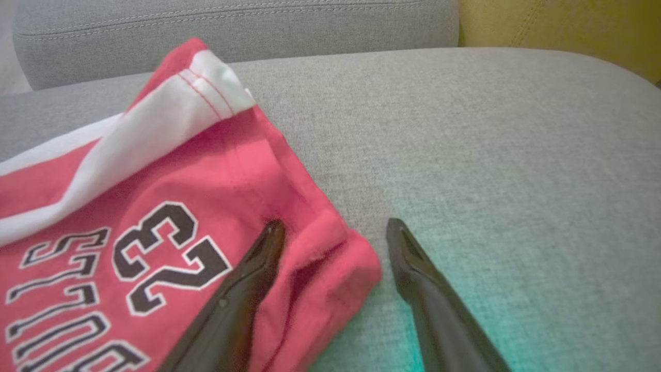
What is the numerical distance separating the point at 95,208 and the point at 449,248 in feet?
0.466

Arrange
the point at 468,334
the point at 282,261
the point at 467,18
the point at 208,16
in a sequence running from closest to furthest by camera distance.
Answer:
the point at 468,334
the point at 282,261
the point at 208,16
the point at 467,18

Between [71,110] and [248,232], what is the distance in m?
0.149

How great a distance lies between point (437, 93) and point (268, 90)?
0.320 ft

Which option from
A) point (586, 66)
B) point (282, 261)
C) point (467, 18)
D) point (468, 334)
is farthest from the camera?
point (467, 18)

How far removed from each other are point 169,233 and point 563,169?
0.177m

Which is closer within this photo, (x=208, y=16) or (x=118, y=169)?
(x=118, y=169)

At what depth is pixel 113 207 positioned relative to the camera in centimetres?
10.0

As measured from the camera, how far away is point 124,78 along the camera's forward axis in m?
0.169

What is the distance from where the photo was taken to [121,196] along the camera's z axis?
0.101m

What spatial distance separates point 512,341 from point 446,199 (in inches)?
2.19

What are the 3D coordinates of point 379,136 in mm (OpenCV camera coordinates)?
(24, -35, 127)

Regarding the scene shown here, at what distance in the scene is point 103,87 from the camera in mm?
161

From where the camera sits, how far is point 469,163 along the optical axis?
0.393ft

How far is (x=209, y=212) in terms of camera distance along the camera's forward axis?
9.5 cm

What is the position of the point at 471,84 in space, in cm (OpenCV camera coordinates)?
(8.5, -7.4, 15.2)

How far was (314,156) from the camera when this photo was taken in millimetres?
120

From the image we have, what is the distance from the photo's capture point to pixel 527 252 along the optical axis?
9.9 cm

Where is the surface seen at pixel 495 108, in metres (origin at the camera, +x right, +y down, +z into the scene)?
(0.092, -0.056, 0.141)

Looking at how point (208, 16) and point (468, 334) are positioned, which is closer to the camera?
point (468, 334)

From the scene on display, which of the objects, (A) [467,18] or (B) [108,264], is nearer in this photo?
(B) [108,264]

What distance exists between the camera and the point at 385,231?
3.99 inches

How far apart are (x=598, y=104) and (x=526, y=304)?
0.494ft
